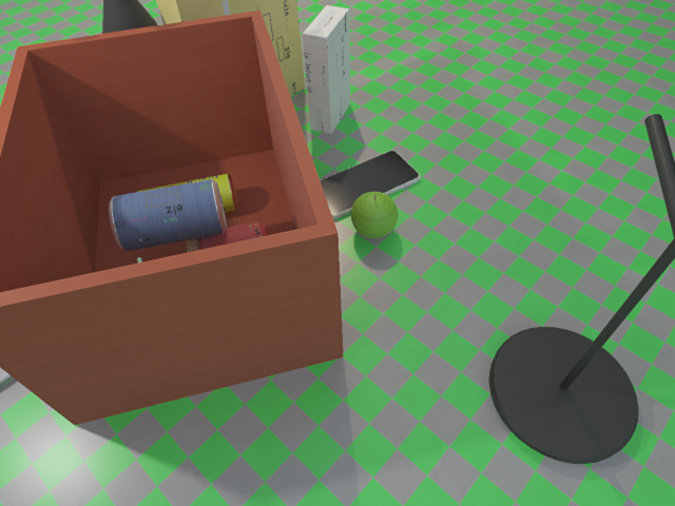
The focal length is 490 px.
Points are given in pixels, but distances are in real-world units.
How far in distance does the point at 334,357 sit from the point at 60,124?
18.53 inches

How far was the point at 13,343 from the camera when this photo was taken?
15.74 inches

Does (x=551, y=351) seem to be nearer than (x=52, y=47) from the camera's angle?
Yes

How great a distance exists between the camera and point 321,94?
77.2 centimetres

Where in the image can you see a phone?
[366,178]

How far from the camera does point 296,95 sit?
35.43 inches

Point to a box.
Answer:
[328,67]

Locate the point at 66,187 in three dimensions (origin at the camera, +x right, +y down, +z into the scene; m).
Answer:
(-0.342, -0.083, 0.623)

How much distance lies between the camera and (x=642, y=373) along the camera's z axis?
21.58 inches

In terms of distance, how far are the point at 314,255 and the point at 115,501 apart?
319mm

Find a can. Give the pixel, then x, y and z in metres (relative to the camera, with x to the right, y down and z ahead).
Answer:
[167, 215], at (-0.193, -0.042, 0.557)

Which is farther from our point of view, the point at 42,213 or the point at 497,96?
the point at 497,96

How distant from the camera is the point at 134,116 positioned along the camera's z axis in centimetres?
69.6

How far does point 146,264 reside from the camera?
385 millimetres

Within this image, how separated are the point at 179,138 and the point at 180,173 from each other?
57 mm

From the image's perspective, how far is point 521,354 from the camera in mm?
551

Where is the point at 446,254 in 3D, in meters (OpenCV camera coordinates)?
(0.146, 0.002, 0.661)

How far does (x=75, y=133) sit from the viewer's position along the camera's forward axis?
0.693m

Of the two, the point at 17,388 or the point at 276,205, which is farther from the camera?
the point at 276,205

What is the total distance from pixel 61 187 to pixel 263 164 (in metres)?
0.287
